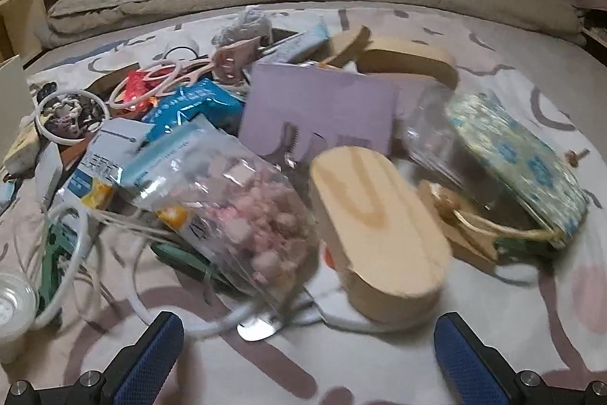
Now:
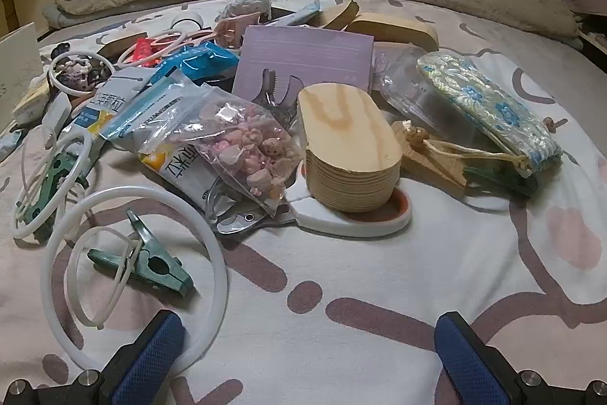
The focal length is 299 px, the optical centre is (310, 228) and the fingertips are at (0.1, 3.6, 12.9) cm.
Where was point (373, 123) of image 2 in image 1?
[409, 210]
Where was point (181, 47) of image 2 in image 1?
[176, 83]
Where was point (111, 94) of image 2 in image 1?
[102, 156]
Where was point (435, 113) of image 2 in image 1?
[462, 169]
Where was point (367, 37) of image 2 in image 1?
[387, 80]
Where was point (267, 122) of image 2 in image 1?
[284, 193]
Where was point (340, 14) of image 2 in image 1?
[351, 42]
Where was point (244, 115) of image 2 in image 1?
[258, 179]
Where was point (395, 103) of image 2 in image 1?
[419, 159]
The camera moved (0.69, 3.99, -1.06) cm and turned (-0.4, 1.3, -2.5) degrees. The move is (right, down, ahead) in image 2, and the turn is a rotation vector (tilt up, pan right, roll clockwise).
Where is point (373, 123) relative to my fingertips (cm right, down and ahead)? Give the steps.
In image 1: (409, 210)
Lens distortion: small
Corrected for the turn = (409, 210) rotated by (0.4, -1.3, 2.5) degrees = (402, 212)
Disparity in y = 212 − 123 = 89 px
Pixels from centre = 212 − 228 = -16 px
Depth = (focal length × move down − pixels from centre × move ahead) ÷ disparity = (299 × 3.99 − (-16) × (-1.06)) ÷ 89 = (1193.01 − 16.96) ÷ 89 = 1176.05 ÷ 89 = 13.2 cm
Right of the camera ≈ 2.9 cm
Down from the camera ≈ -4.9 cm
Offset = (right, down, depth) − fingertips = (2.9, -4.9, 13.2) − (0.1, 3.6, 12.9) = (2.8, -8.5, 0.3) cm
Between the fingers? no
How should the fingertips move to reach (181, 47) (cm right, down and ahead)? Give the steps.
In image 1: (176, 83)
Lens distortion: too large to triangulate
Estimated depth ≈ 23.2 cm
Right of the camera ≈ -12.7 cm
Down from the camera ≈ -17.7 cm
Offset = (right, down, depth) − fingertips = (-12.7, -17.7, 23.2) − (0.1, 3.6, 12.9) = (-12.8, -21.3, 10.3) cm
Between the fingers? no
